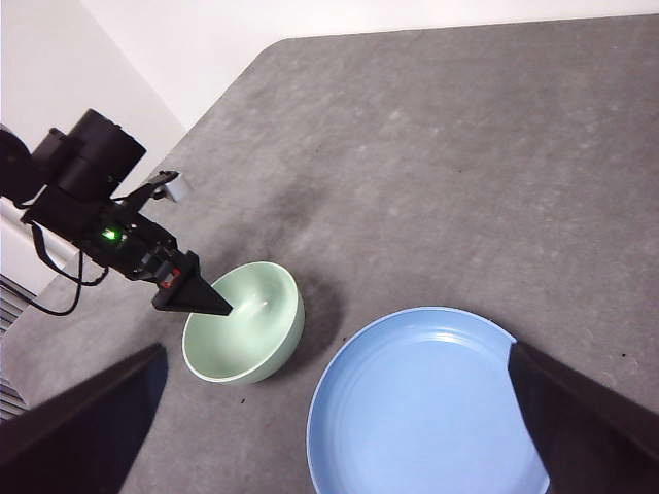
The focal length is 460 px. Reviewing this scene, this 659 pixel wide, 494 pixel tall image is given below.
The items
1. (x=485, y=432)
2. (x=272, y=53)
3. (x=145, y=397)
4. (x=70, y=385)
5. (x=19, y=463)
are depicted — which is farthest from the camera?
(x=272, y=53)

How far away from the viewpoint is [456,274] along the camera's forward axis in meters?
0.462

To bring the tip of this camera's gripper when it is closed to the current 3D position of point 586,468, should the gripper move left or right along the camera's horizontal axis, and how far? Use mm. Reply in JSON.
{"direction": "right", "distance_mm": 47}

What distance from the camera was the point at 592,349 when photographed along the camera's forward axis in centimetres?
37.0

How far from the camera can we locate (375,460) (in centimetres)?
38.3

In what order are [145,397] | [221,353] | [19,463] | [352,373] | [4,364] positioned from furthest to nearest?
[4,364], [221,353], [352,373], [145,397], [19,463]

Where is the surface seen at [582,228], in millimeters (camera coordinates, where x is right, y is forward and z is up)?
(228, 435, 16)

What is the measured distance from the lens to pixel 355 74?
0.768 meters

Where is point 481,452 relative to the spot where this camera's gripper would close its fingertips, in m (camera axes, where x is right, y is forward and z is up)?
(0.109, 0.234, -0.129)

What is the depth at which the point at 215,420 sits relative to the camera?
18.56 inches

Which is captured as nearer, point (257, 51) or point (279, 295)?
point (279, 295)

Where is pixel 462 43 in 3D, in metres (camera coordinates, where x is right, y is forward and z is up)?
(0.186, 0.694, 0.301)

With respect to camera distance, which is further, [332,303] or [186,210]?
[186,210]

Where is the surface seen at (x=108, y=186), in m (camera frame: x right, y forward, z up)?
(-0.204, 0.416, 0.053)

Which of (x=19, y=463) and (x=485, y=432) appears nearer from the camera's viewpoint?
(x=19, y=463)

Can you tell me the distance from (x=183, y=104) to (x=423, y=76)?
893mm

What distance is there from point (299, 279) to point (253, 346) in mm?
93

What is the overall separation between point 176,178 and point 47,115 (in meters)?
0.982

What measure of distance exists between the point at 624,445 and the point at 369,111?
652 millimetres

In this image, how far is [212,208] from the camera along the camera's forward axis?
0.704 metres

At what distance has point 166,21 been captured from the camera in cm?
110.7

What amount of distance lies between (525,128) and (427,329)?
27.7cm

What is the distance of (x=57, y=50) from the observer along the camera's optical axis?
3.807ft

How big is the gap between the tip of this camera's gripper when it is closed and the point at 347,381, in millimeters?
314

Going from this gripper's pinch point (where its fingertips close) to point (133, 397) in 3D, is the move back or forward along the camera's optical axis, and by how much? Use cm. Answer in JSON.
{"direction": "back", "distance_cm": 1.8}

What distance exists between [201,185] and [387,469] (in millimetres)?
537

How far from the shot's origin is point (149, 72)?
4.304 feet
